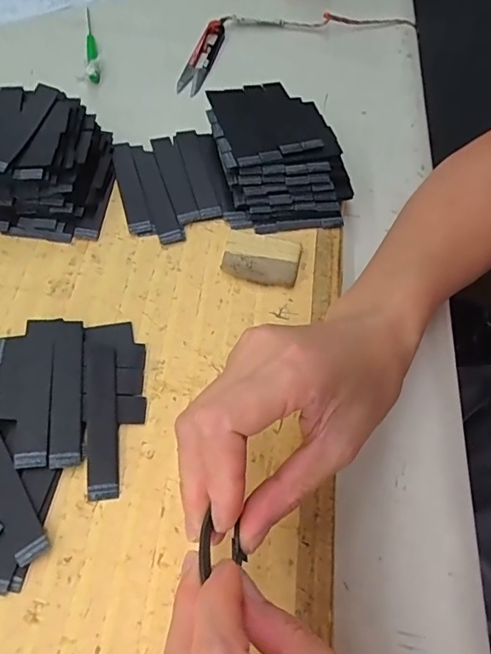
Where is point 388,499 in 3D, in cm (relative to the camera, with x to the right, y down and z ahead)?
(8.6, 10.4, 29.4)

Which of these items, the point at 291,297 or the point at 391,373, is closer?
the point at 391,373

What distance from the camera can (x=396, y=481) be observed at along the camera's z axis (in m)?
0.299

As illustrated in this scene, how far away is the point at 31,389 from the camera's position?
0.292 meters

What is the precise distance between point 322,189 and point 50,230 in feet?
0.671

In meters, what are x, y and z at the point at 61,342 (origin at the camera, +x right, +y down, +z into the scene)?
(-0.116, 0.010, 0.310)

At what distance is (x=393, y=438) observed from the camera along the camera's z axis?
0.310 m

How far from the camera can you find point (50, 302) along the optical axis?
33.5 cm

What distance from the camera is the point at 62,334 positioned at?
0.313 metres

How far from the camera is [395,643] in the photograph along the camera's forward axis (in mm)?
260

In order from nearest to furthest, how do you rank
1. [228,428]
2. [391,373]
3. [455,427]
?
1. [228,428]
2. [391,373]
3. [455,427]

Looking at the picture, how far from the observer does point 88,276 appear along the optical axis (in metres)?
0.347

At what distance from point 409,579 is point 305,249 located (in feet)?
0.734

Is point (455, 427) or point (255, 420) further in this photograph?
point (455, 427)

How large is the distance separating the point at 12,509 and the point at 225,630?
0.539 ft

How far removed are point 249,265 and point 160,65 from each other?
0.869ft

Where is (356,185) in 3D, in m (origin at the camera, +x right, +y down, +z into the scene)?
(0.093, -0.118, 0.408)

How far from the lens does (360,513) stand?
0.950 feet

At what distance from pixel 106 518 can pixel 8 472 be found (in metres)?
0.061

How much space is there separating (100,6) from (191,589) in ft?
1.876

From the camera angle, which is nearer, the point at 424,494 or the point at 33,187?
the point at 424,494

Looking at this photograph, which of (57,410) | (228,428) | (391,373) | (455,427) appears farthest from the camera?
(455,427)

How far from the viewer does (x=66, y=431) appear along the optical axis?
28.5cm
